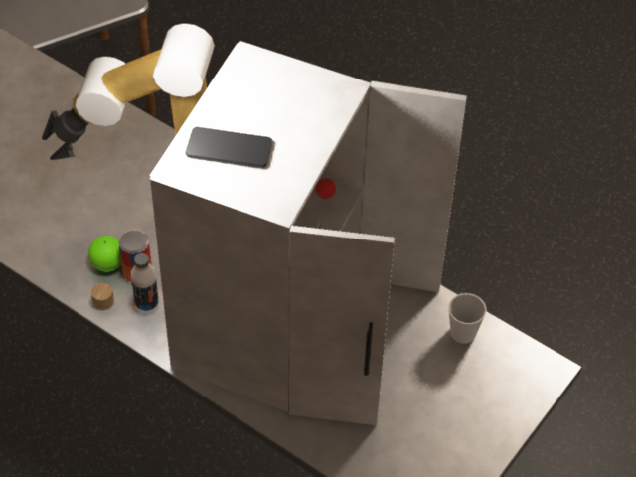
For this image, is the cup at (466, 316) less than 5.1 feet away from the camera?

Nope

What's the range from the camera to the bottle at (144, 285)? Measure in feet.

10.7

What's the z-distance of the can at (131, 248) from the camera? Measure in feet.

10.8

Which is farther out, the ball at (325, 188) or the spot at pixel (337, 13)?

spot at pixel (337, 13)

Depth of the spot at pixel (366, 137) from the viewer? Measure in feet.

10.0

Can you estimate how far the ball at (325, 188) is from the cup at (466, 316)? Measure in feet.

1.5

